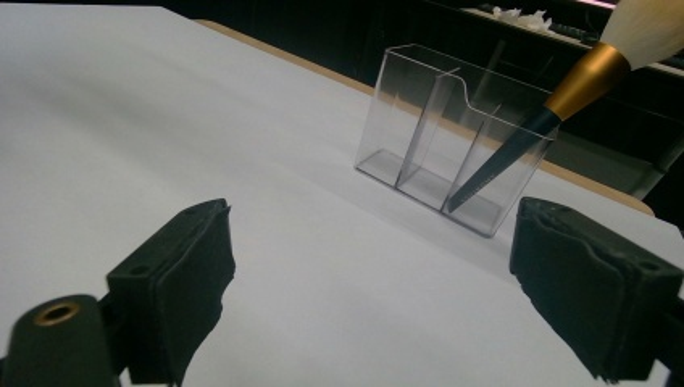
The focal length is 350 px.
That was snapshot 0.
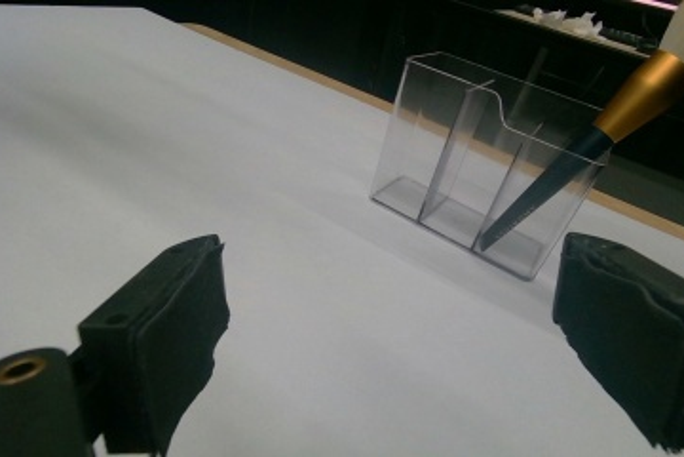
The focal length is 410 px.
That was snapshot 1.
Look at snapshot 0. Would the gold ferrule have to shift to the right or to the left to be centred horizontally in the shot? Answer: Left
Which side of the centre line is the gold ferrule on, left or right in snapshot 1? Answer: Right
